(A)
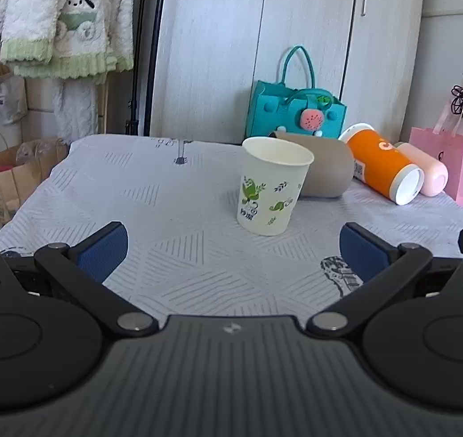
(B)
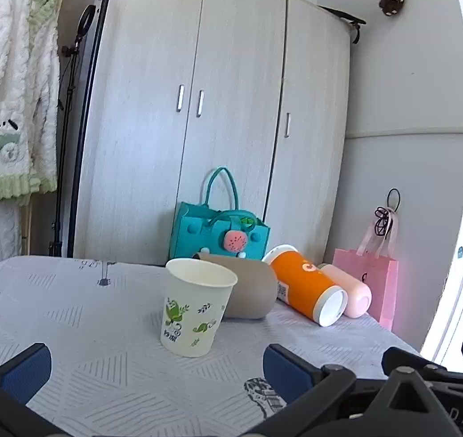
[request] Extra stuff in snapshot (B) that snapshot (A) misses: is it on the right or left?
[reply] Right.
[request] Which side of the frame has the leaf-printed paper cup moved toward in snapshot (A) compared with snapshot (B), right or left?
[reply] Right.
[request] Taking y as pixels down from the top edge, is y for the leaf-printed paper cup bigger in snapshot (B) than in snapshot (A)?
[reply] Yes.
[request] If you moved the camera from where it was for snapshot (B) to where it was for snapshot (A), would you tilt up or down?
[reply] Down.
